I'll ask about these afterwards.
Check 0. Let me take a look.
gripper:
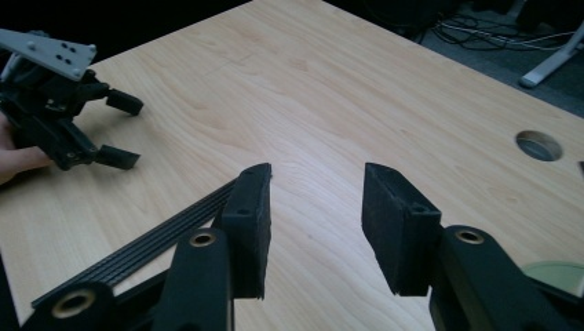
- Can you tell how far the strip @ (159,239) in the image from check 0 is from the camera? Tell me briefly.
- 28.8 cm.
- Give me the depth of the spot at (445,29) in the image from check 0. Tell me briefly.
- It's about 171.5 cm away.
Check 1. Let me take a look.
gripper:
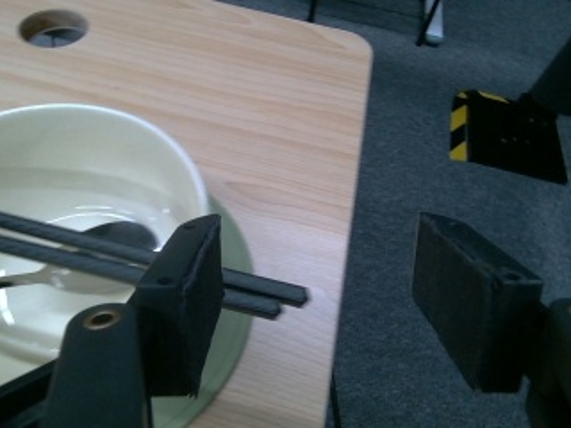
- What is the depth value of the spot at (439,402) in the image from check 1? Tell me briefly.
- Estimated at 81.2 cm.
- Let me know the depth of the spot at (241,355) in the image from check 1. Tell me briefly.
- 19.1 cm, roughly.
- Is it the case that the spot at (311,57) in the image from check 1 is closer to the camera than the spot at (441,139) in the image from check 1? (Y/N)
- Y
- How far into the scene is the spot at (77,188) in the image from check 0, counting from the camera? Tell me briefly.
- It's about 33.0 cm away.
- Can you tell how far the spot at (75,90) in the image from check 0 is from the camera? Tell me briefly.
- Around 29.7 cm.
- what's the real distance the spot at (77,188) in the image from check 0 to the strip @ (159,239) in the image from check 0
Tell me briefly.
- They're about 12.6 cm apart.
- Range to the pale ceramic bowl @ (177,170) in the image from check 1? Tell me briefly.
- That's 16.6 cm.
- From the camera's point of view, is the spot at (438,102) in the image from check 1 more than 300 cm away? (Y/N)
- N
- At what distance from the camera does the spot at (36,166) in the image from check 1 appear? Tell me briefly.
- It's 17.7 cm away.
